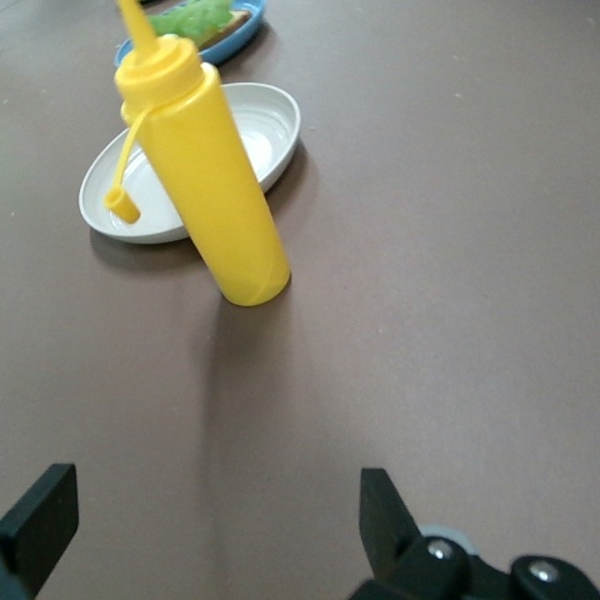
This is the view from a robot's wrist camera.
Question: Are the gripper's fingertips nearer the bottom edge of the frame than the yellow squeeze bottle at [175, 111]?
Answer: Yes.

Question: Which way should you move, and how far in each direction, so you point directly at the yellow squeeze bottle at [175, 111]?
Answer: 2.3 centimetres to the left / 13.5 centimetres up.

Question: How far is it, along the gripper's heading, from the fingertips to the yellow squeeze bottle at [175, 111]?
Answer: Approximately 5.7 centimetres.

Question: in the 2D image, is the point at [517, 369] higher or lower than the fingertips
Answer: Higher.

